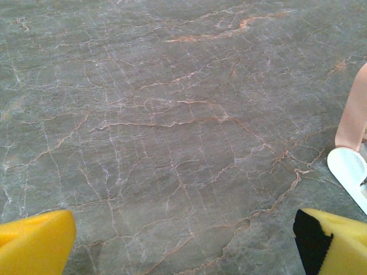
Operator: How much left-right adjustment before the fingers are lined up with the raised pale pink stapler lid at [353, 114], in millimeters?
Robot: 107 mm right
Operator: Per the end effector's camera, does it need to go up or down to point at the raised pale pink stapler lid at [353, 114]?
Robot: up
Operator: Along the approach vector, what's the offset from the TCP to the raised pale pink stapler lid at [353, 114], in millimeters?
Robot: 67 mm
